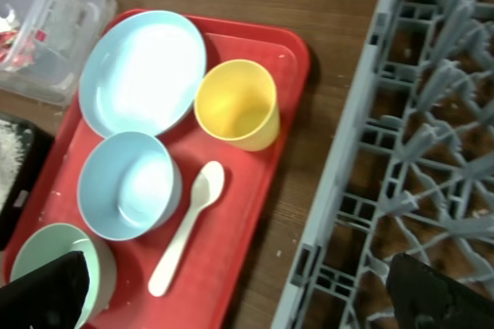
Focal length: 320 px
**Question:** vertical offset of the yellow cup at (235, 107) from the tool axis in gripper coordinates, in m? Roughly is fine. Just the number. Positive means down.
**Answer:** 0.03

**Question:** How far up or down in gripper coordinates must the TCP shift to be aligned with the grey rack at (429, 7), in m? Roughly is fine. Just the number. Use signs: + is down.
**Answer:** -0.07

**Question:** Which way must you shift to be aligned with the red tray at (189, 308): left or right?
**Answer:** left

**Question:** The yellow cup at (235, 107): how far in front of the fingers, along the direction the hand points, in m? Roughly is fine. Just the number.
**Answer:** 0.26

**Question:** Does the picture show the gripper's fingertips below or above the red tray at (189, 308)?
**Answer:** above

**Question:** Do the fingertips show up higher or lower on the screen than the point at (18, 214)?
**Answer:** lower

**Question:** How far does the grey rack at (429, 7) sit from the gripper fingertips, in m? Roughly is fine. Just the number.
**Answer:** 0.35

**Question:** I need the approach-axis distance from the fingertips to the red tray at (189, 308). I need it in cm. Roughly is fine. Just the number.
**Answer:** 16

